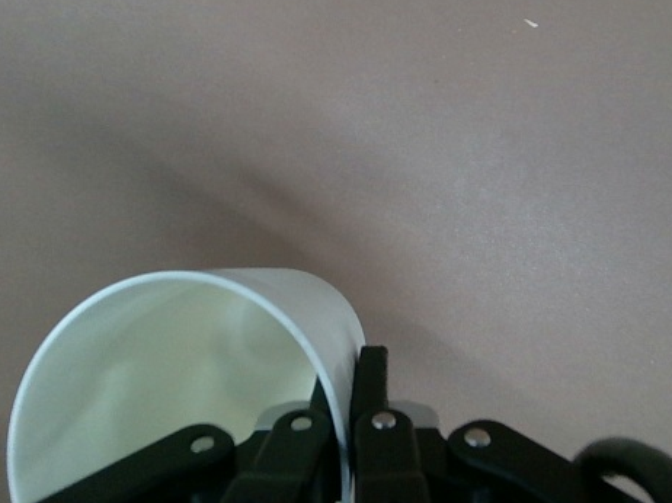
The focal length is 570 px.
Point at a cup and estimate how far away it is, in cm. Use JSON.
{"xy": [166, 352], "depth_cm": 18.1}
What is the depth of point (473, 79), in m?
0.25
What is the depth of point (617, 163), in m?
0.25
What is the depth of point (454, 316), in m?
0.25
